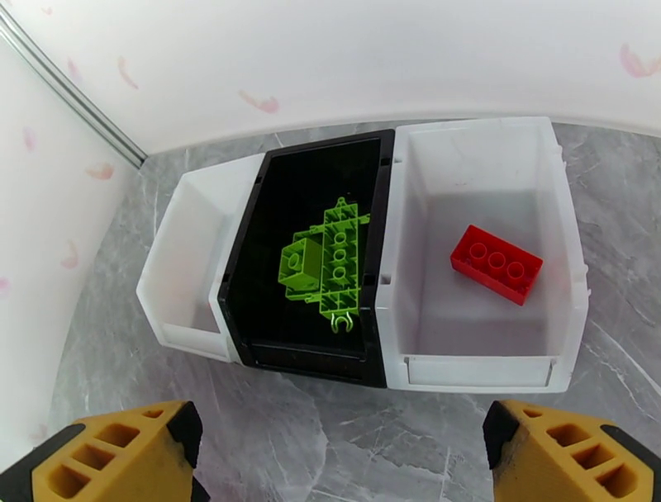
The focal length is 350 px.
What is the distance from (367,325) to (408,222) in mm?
74

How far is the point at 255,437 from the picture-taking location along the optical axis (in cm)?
26.3

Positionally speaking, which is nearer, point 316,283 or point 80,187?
point 316,283

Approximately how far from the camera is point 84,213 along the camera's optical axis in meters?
0.583

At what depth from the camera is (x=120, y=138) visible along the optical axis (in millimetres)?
609

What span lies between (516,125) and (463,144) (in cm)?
4.5

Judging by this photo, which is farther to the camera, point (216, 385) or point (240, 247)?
point (216, 385)

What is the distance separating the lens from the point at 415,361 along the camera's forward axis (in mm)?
198

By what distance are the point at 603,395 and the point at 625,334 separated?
4.8 cm

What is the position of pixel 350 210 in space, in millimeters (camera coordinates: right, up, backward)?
(11, 38, -303)

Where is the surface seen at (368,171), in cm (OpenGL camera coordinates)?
(2.6, 6.9, -28.2)

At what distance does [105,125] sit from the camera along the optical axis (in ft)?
1.863

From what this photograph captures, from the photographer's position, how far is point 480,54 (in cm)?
27.7

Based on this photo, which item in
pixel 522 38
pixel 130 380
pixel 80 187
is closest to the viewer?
pixel 522 38

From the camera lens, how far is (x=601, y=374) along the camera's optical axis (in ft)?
0.577

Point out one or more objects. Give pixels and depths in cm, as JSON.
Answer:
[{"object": "single red brick", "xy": [496, 264], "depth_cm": 23.2}]

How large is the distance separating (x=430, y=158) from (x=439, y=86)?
139mm

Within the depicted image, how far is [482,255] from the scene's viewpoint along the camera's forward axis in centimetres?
23.9
